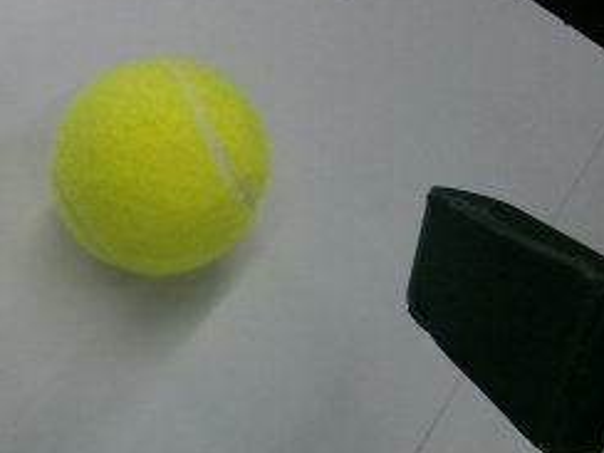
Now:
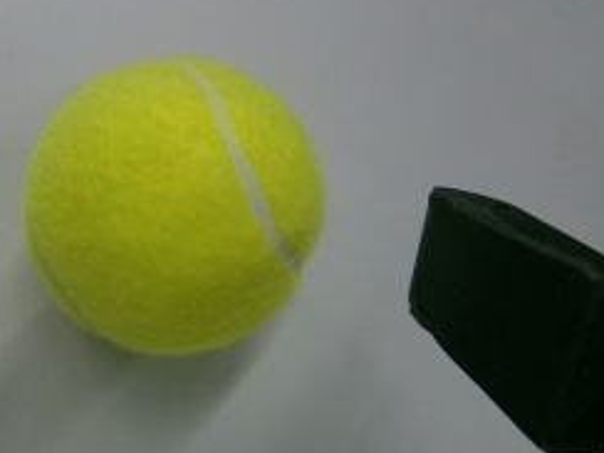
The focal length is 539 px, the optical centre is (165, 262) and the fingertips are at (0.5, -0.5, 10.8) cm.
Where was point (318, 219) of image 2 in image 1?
[262, 167]
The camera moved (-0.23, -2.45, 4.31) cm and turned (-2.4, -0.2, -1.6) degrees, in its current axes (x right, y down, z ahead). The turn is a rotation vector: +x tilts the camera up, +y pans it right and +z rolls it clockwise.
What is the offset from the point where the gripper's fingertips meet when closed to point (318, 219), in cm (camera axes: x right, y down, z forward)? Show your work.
In image 1: (262, 167)
Lens distortion: small
Corrected for the turn = (262, 167) rotated by (2.4, 0.2, 1.6) degrees = (268, 146)
Disparity in y = 146 - 219 = -73 px
Pixels from centre = 146 - 262 = -116 px
Depth = (focal length * move down - pixels from centre * move ahead) / disparity = (539 * (-2.45) - (-116) * 4.31) / (-73) = (-1320.55 - (-499.96)) / (-73) = -820.59 / (-73) = 11.2 cm
Right of the camera = (x - centre x) * depth / focal length = (318 - 165) * 11.2 / 539 = 3.2 cm
Down from the camera = (y - centre y) * depth / focal length = (219 - 262) * 11.2 / 539 = -0.9 cm
Offset = (right, down, depth) - fingertips = (3.2, -0.9, 11.2) - (0.5, -0.5, 10.8) = (2.7, -0.4, 0.4) cm
Between the fingers? maybe
